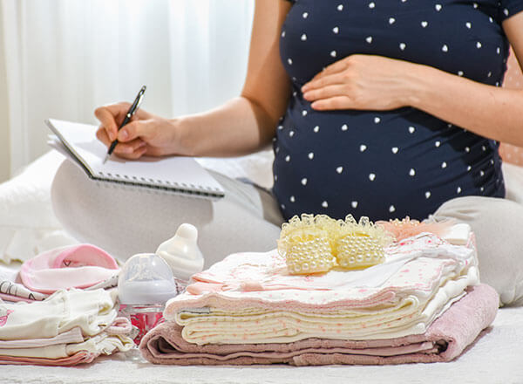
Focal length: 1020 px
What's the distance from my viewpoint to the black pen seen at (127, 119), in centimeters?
about 150.2cm
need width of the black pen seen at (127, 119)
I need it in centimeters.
about 0.8cm
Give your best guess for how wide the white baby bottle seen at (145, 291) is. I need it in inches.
about 2.5in
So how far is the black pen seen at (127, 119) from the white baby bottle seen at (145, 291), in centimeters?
about 47.9cm
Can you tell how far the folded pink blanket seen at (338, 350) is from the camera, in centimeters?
about 100.0cm
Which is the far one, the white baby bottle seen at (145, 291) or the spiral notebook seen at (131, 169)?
the spiral notebook
